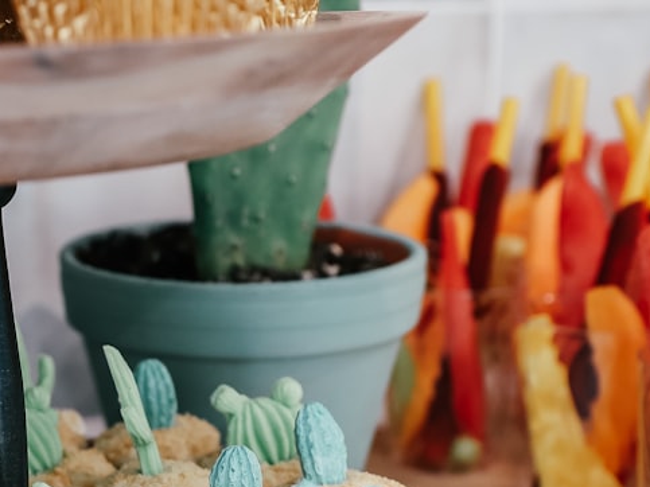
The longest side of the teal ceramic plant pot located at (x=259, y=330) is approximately 13.9 centimetres.
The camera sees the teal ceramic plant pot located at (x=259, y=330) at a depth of 75.6 centimetres.
